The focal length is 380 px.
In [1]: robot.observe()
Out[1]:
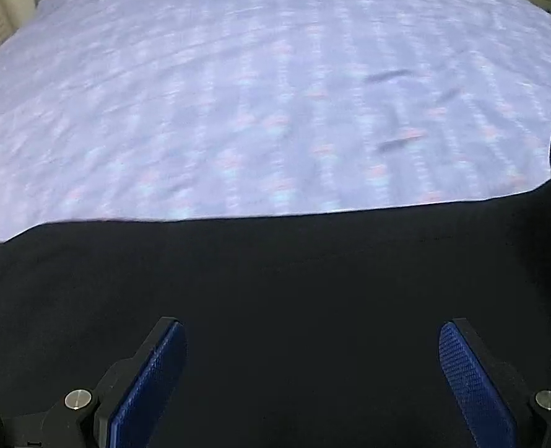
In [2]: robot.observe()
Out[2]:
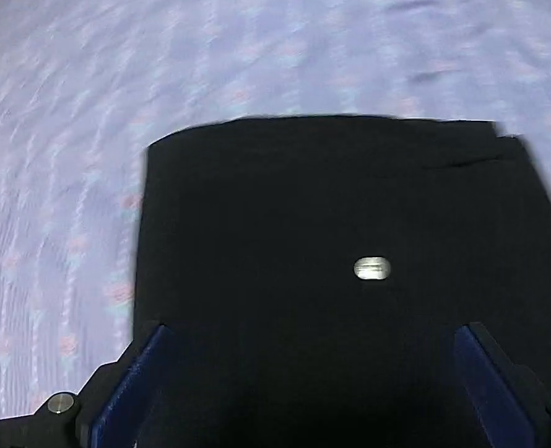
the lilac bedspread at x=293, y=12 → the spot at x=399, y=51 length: 13.4 cm
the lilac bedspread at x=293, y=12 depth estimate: 38.7 cm
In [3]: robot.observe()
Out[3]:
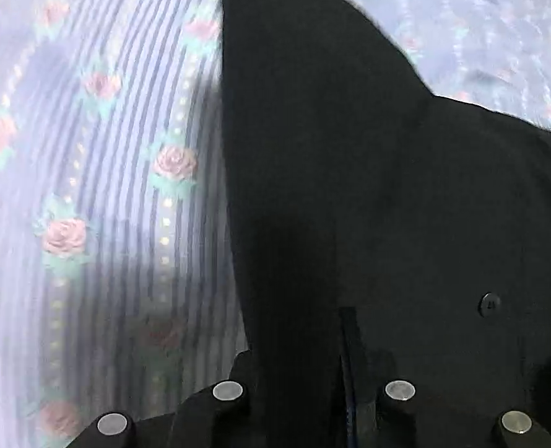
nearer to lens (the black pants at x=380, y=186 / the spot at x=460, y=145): the black pants at x=380, y=186
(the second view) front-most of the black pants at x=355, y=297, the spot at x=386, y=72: the black pants at x=355, y=297
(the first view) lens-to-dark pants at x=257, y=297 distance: 30.8 cm
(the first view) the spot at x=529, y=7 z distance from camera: 63.0 cm
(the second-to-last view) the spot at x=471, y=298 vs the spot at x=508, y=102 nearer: the spot at x=471, y=298
